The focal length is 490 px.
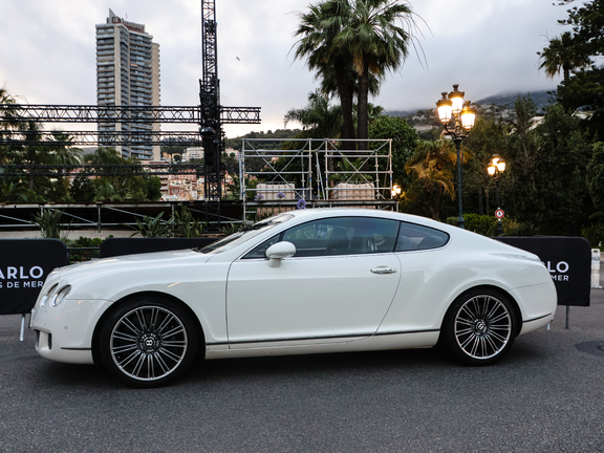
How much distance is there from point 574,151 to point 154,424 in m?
38.2

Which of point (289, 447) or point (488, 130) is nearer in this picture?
point (289, 447)

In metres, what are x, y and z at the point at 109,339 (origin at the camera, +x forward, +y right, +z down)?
(3.83, -1.50, 0.88)

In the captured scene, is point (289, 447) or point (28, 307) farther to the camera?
point (28, 307)

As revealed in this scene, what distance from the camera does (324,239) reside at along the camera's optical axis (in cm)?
436

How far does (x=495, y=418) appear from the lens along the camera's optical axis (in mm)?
3266

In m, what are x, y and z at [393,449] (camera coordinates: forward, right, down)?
(2.85, 0.53, 1.30)

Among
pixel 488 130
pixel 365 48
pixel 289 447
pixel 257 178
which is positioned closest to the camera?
pixel 289 447

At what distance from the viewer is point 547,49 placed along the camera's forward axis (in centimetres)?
3761

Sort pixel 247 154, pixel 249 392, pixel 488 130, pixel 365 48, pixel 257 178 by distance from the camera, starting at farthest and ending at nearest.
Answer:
1. pixel 257 178
2. pixel 488 130
3. pixel 365 48
4. pixel 247 154
5. pixel 249 392

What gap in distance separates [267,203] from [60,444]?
42.8 feet

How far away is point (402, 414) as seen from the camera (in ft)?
11.0

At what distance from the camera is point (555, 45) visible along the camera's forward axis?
36857 millimetres

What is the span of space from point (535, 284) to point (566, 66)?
130 feet

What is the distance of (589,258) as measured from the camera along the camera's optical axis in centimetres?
595

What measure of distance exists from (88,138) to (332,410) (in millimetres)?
43081

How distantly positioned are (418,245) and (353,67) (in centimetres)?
1915

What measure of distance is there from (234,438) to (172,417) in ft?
1.89

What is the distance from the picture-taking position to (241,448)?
2869 mm

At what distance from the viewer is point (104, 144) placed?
35.7 meters

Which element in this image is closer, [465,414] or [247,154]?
[465,414]

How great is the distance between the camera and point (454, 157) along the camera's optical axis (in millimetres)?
32984

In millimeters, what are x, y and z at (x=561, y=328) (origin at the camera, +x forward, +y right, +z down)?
(6180, 3295, 1297)
